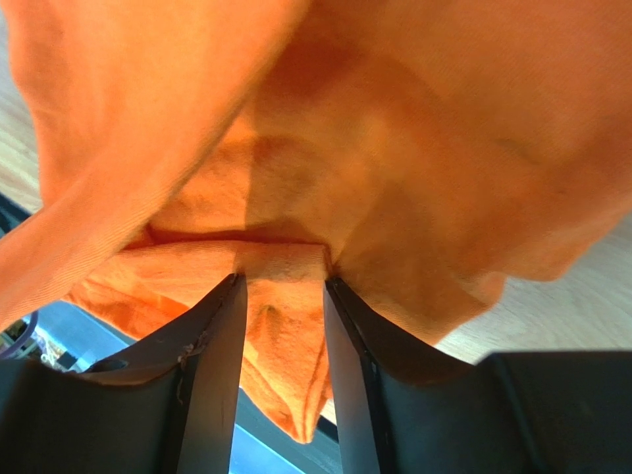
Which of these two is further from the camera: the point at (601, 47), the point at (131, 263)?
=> the point at (131, 263)
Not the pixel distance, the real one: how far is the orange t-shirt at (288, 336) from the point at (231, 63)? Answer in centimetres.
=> 10.2 centimetres
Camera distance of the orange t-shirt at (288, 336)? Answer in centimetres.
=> 16.3 centimetres
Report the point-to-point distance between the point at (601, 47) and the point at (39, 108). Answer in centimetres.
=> 17.8 centimetres
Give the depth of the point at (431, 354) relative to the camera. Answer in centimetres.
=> 8.0 centimetres
